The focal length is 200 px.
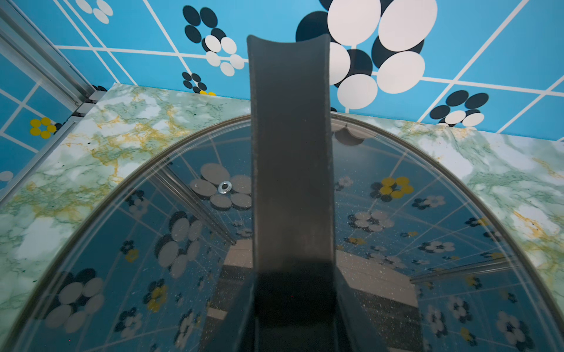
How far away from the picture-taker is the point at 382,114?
1.042ft

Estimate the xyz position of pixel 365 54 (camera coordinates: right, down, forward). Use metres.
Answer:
(0.094, -0.132, 0.251)

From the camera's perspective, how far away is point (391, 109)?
0.309 meters

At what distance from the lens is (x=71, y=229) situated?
8.55 inches

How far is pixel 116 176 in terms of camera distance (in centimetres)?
24.9

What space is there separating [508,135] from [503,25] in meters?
0.176

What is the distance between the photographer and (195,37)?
256mm

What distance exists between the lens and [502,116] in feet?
0.940

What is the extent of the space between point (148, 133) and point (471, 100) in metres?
0.461

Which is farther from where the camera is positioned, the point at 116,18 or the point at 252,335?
the point at 116,18

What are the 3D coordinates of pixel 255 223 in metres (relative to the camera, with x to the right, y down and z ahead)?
(-0.015, 0.023, 0.084)

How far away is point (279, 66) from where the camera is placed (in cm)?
9.8

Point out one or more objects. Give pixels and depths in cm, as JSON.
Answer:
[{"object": "blue flowered walls", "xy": [488, 45], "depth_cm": 22.2}]

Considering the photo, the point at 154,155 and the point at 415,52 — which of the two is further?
the point at 154,155

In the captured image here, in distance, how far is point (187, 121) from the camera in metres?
0.295

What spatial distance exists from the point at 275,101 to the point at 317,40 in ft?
0.128

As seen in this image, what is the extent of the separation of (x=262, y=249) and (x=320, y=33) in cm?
24.4

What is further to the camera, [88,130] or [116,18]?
[88,130]
